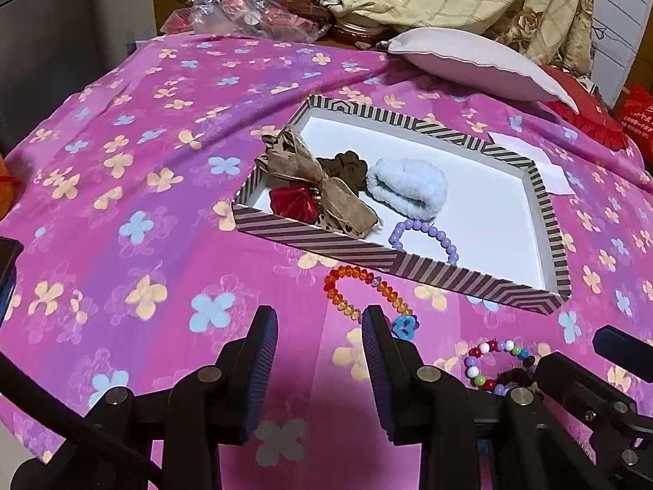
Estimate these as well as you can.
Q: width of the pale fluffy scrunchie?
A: 8.1 centimeters
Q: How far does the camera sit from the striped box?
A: 26.9 centimeters
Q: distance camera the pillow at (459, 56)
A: 46.2 centimeters
